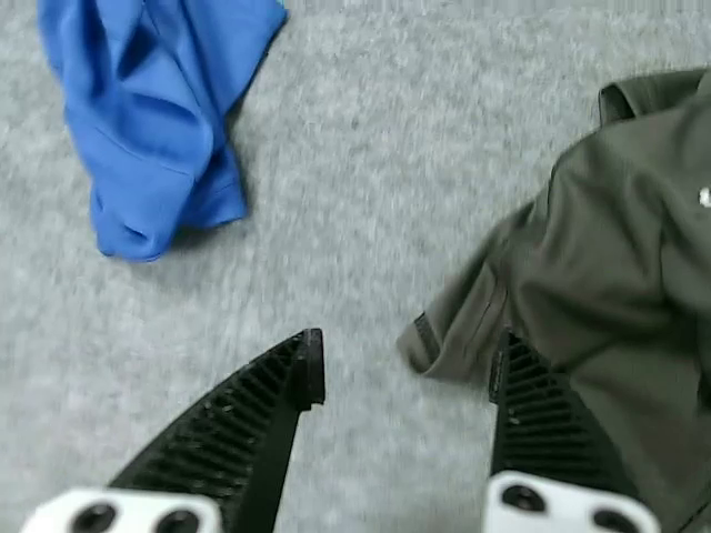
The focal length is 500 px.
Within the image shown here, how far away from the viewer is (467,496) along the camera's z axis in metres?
0.242

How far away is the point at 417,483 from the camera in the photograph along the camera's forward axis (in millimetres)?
246

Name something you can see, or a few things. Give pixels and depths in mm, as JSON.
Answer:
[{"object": "bunched blue shirt", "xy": [157, 110], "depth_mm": 246}]

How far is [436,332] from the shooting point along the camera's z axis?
0.239 m

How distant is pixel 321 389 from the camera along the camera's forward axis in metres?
0.126

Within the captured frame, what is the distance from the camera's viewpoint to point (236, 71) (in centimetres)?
26.9

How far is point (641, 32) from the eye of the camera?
25.2 centimetres

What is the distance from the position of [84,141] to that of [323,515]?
0.702 ft

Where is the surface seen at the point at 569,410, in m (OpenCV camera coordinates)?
(0.042, 0.028, 0.094)

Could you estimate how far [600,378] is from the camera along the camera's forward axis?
23.3 cm

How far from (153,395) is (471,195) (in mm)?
191

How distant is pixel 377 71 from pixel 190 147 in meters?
0.103

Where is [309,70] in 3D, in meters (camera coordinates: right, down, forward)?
(-0.017, -0.101, 0.267)

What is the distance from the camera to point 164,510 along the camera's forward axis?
2.85 inches

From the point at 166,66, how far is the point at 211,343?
0.458ft
